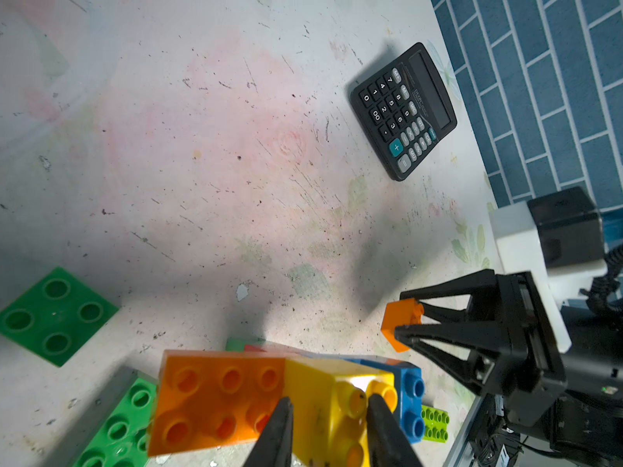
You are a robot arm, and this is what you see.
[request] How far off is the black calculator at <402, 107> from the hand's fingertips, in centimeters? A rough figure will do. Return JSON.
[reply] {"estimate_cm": 34}
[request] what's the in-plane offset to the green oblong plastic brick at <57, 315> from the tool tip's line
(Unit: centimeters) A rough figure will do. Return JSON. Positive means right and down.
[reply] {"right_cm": -13, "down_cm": -1}
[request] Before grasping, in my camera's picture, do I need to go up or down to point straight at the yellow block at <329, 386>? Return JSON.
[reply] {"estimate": "up"}
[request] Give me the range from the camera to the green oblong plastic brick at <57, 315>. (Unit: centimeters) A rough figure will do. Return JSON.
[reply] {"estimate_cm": 12}
